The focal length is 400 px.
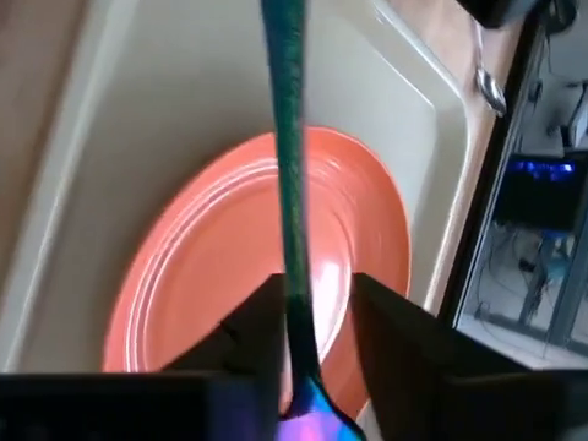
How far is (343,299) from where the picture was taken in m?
0.347

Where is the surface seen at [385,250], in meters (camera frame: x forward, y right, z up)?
(0.370, 0.084, -0.028)

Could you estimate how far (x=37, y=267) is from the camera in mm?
188

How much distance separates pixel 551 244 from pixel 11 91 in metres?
3.835

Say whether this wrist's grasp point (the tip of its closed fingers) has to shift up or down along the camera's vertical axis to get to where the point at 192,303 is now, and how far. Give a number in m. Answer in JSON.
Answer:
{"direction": "down", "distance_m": 0.033}

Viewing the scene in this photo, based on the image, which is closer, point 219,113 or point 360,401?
point 219,113

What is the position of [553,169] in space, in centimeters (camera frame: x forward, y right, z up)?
(296.8, 191.2, 37.6)

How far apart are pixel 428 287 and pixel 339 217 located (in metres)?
0.154

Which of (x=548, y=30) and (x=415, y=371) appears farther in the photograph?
(x=548, y=30)

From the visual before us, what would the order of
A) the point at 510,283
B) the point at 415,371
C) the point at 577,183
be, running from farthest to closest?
the point at 510,283 > the point at 577,183 > the point at 415,371

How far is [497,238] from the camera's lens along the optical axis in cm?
334.2

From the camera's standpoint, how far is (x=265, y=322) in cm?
7.4

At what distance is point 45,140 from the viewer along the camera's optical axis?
0.182 meters

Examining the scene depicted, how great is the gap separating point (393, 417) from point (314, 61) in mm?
260

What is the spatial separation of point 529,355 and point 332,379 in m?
3.488

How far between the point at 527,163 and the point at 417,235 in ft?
10.465

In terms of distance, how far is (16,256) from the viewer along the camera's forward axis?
0.182m

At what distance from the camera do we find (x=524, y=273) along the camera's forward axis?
342.6cm

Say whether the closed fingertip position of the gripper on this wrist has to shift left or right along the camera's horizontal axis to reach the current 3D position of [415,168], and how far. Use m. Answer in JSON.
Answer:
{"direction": "right", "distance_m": 0.115}

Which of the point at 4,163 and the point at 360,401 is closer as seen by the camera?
the point at 4,163

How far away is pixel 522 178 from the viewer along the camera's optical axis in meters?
3.096

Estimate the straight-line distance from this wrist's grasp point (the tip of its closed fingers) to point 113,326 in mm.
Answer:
149

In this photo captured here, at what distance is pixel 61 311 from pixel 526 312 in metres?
3.776

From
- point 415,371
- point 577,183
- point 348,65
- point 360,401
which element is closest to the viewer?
point 415,371

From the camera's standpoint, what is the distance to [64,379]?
1.34 inches

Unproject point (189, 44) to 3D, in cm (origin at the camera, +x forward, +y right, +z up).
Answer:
(22.1, -5.9, 9.9)

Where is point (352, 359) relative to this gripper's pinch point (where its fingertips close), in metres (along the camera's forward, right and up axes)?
(0.251, 0.045, -0.107)
